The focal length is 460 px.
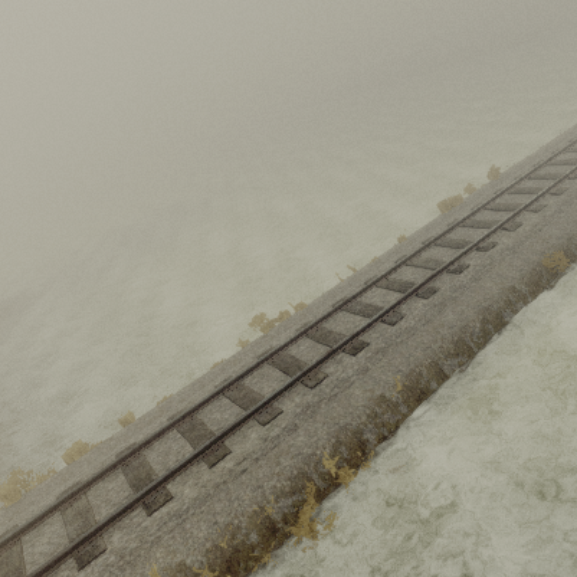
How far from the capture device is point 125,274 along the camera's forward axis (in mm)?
28101

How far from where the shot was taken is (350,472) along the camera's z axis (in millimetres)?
8788

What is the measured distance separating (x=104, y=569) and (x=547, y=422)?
29.1ft

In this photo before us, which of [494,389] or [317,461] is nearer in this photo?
[317,461]

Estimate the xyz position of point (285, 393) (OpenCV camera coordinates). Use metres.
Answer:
(-0.06, 2.46, 10.71)

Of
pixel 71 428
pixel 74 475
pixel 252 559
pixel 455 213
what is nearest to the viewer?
pixel 252 559

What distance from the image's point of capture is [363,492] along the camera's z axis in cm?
887

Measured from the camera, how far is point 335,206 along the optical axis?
90.1 ft

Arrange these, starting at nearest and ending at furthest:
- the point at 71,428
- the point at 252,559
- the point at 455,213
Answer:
1. the point at 252,559
2. the point at 71,428
3. the point at 455,213

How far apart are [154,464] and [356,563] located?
485 cm

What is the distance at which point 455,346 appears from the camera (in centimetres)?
1085

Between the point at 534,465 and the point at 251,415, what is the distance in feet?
19.0

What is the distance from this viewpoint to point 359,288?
46.9 feet

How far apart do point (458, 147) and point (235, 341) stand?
71.6 ft

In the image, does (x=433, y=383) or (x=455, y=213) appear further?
(x=455, y=213)

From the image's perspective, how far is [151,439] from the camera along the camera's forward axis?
424 inches

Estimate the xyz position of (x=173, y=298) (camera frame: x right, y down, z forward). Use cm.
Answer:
(-547, 50, 2207)

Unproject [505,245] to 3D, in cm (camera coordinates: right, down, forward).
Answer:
(649, -128, 1362)

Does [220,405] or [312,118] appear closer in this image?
[220,405]
